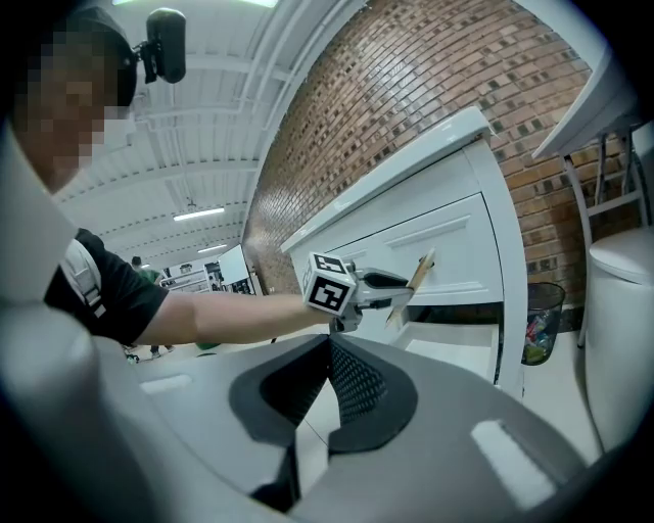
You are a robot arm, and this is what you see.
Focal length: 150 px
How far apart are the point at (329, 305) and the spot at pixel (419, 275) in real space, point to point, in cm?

17.1 cm

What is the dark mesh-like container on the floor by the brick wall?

It looks like a waste bin with some colourful things inside.

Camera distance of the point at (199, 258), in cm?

441.6 cm

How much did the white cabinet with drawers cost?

The photo doesn't show the cabinet's price, so I can't tell.

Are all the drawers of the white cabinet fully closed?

No, one is open.

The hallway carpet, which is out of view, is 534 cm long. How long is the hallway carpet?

534 cm

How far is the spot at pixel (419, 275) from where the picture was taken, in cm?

25.7 cm

